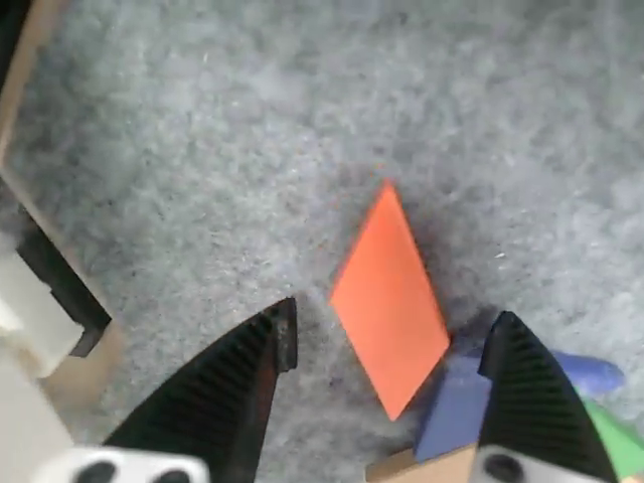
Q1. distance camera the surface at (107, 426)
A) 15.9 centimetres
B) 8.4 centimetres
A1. A) 15.9 centimetres

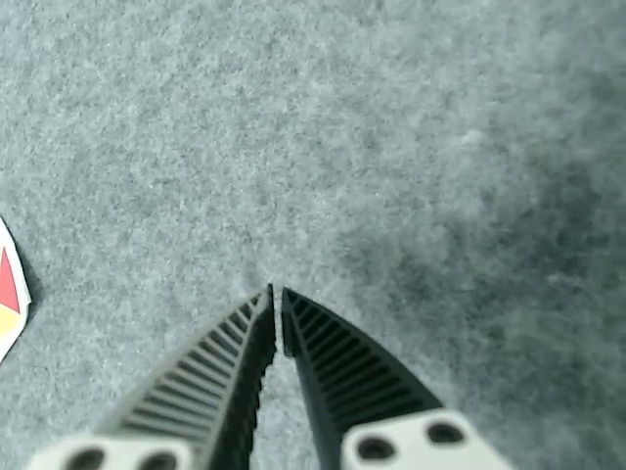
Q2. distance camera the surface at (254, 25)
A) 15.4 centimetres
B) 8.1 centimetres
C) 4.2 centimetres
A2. A) 15.4 centimetres

